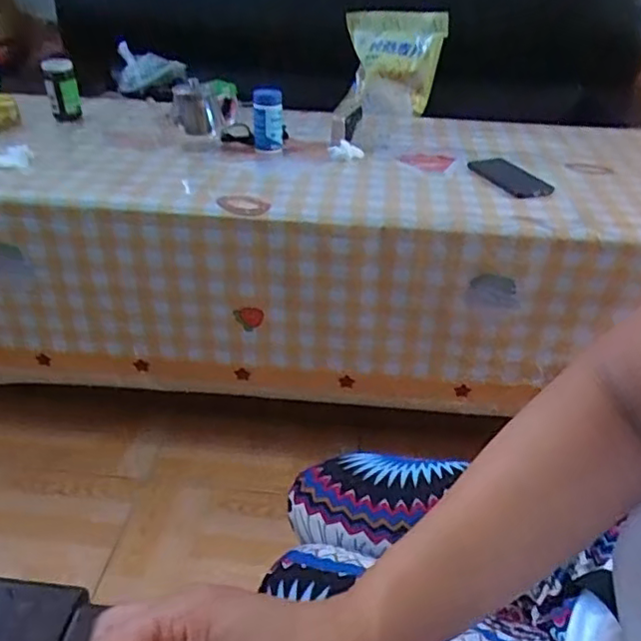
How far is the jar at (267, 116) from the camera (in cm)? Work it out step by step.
Edges: (266, 88), (269, 151)
True size: about 12.0 cm
Apparent size = sqrt((269 - 266)^2 + (151 - 88)^2) = 63 px
Focal length: about 610 px
Distance = focal length * true size / apparent size = 610 * 12.0 / 63 = 116.2 cm
